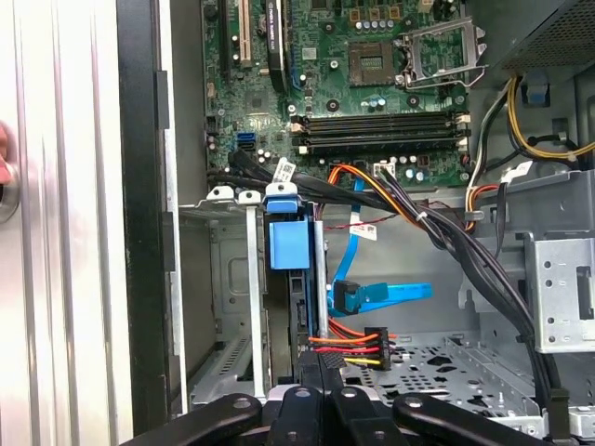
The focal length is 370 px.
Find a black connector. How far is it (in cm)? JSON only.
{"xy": [368, 330], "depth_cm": 22.2}
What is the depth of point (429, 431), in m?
0.100
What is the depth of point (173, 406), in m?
0.194
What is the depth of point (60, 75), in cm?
37.6
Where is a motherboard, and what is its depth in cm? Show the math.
Pixel: (307, 85)
Edge pixels: (205, 94), (465, 94)
Apparent size = 465 − 205 = 260 px
True size ≈ 24.4 cm
Depth = focal length × true size / apparent size = 370 × 24.4 / 260 = 34.7 cm
